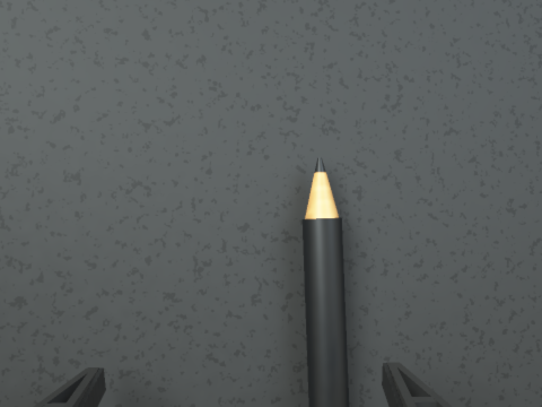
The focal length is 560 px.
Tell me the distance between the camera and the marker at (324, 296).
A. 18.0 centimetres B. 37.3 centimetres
A
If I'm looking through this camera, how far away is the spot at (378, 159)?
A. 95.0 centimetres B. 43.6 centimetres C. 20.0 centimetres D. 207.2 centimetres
C
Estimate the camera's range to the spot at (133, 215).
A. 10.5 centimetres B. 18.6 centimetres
B
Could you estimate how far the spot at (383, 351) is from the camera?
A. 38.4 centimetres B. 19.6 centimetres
B
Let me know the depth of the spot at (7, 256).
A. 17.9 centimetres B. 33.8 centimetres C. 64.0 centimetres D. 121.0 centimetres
A
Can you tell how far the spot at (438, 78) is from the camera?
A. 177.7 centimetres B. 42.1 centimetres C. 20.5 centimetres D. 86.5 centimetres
C
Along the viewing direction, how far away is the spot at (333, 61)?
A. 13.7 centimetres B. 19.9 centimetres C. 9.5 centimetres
B
